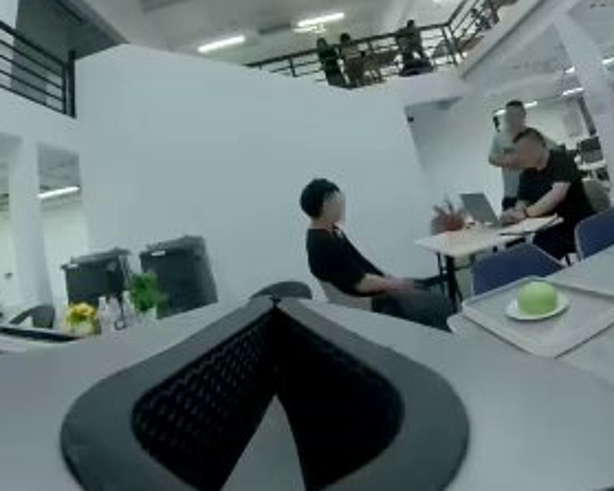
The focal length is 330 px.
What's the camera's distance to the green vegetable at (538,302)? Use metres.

about 0.785 m

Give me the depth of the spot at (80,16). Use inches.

about 147.7 in

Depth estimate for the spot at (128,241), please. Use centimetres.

about 362.0 cm

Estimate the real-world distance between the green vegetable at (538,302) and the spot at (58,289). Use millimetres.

about 4224 mm

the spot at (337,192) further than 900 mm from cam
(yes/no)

yes

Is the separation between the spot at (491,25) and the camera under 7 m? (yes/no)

yes

